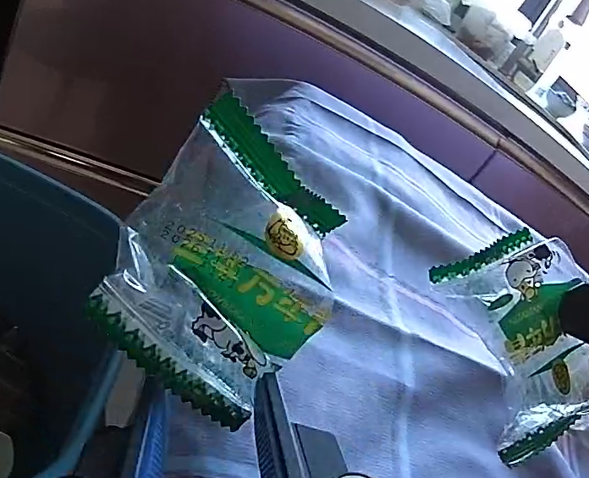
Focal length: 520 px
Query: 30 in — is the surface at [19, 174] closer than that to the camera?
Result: yes
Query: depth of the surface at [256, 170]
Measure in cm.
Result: 12.6 cm
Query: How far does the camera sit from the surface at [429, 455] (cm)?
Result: 21.5 cm
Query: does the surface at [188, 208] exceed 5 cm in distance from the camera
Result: yes
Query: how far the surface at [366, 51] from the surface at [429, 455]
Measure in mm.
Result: 555 mm
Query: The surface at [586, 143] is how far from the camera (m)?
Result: 1.346 m
